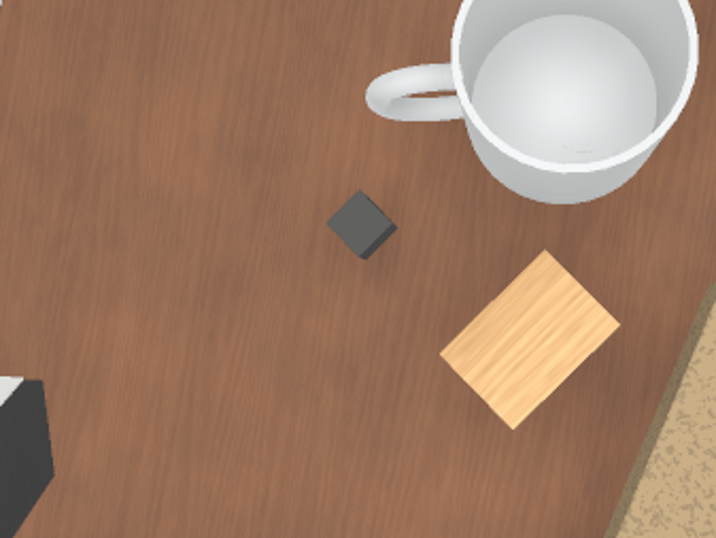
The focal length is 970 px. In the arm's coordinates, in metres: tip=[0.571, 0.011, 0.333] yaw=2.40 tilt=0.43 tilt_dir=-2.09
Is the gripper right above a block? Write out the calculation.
Block: pixel (530, 339)
Going straight down, the gripper lands at: (493, 359)
Offset right in the picture ≈ 0.015 m
Offset up in the picture ≈ 0.009 m
Picture right, in the arm's axes = (cos(yaw), sin(yaw)) = (cos(2.40), sin(2.40)) = (-0.737, 0.675)
Picture up, in the arm's axes = (-sin(yaw), cos(yaw)) = (-0.675, -0.737)
Move = offset right * picture right + offset up * picture up = 0.015 * (-0.737, 0.675) + 0.009 * (-0.675, -0.737) = (-0.017, 0.003) m
New position = tip + move = (0.571, 0.011) + (-0.017, 0.003) = (0.554, 0.014) m
Length of the move = sqrt((-0.017)^2 + 0.003^2) = 0.017 m
Lined up (within 0.02 m)? 0.017 < 0.02, so yes
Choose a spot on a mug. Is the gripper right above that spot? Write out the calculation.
Mug: pixel (559, 66)
Going straight down, the gripper lands at: (493, 359)
Offset right in the picture ≈ 0.025 m
Offset up in the picture ≈ 0.128 m
Picture right, in the arm's axes = (cos(yaw), sin(yaw)) = (cos(2.40), sin(2.40)) = (-0.737, 0.675)
Picture up, in the arm's axes = (-sin(yaw), cos(yaw)) = (-0.675, -0.737)
Move = offset right * picture right + offset up * picture up = 0.025 * (-0.737, 0.675) + 0.128 * (-0.675, -0.737) = (-0.105, -0.077) m
New position = tip + move = (0.571, 0.011) + (-0.105, -0.077) = (0.466, -0.066) m
Length of the move = sqrt((-0.105)^2 + (-0.077)^2) = 0.130 m
Lined up (within 0.02 m)? 0.130 >= 0.02, so no
